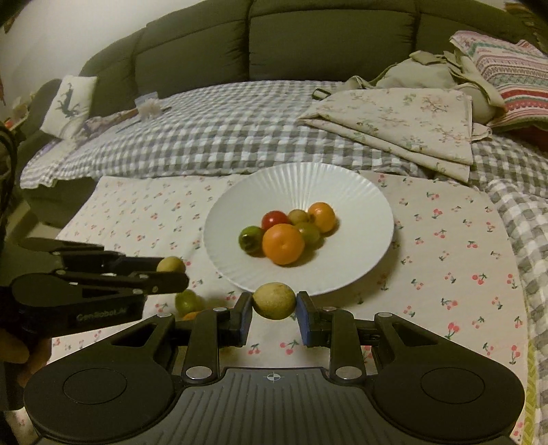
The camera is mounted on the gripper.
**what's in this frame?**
A black gripper is in front of a table with a floral cloth and a white bowl of small round fruit, with a dark green sofa behind it.

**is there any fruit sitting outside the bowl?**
yes, some on the table

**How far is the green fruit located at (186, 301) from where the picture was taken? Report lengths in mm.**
246 mm

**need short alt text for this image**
Robot gripper near a bowl of fruit

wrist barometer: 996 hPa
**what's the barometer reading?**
996 hPa

